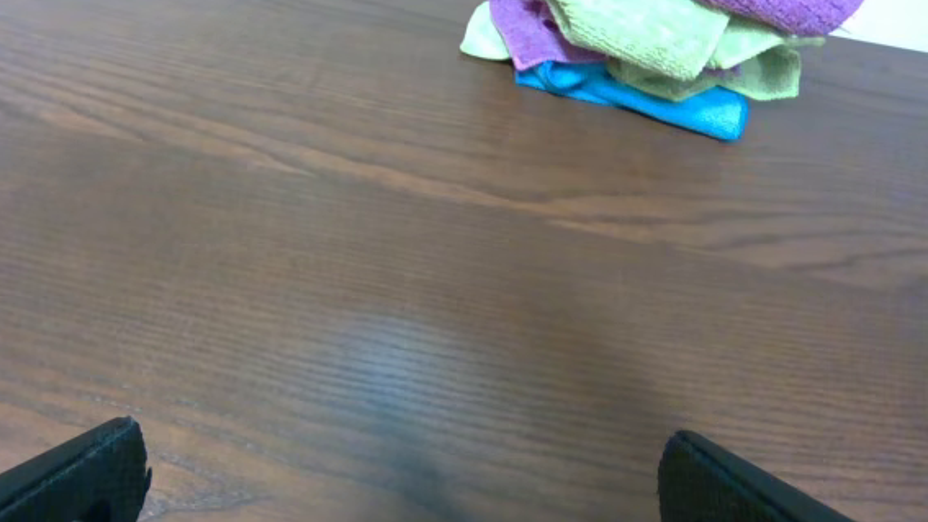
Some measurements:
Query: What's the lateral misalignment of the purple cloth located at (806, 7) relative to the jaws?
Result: 237 mm right
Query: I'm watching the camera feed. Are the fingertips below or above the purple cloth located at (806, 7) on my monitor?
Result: below
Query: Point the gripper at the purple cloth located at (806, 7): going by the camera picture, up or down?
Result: up
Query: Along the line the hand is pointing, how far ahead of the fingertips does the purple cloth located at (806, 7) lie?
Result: 276 mm
